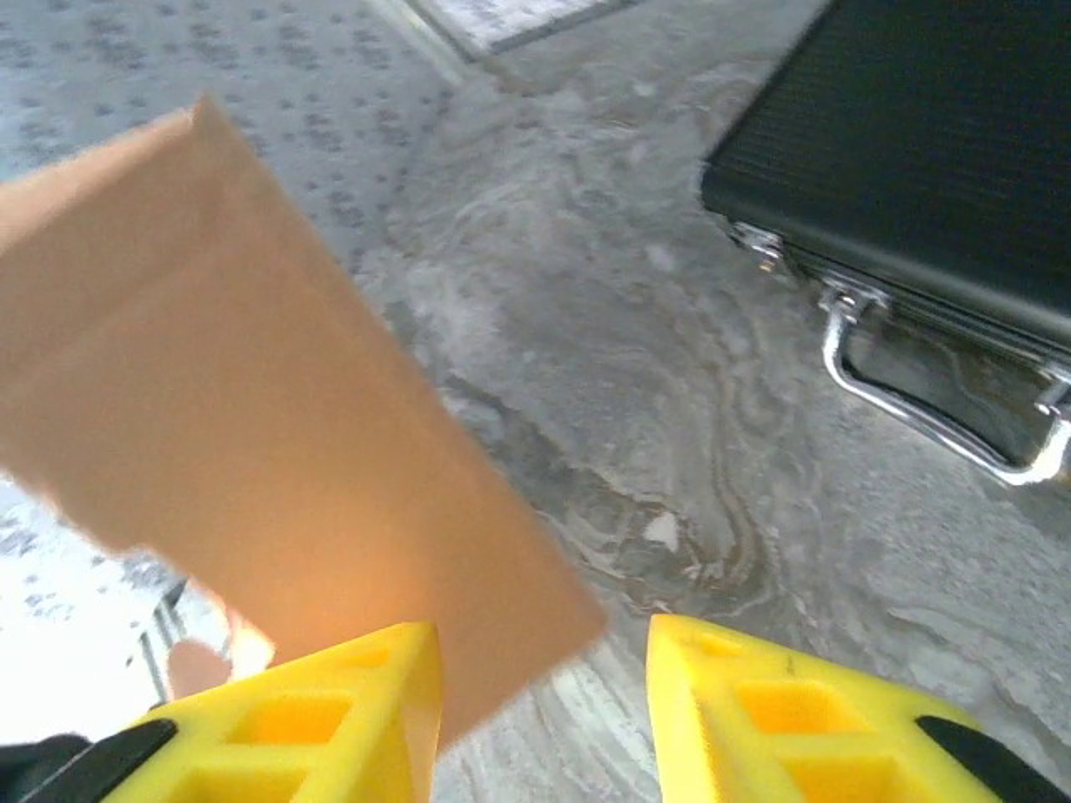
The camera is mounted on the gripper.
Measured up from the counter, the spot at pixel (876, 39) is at 6.5 cm.
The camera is 27.8 cm above the counter.
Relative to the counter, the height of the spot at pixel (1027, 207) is 6.4 cm.
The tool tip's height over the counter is 20.3 cm.
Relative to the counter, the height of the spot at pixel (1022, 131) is 6.4 cm.
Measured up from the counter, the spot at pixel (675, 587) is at 0.0 cm.
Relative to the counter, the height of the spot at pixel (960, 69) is 6.5 cm.
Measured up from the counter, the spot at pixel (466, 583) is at 20.9 cm.
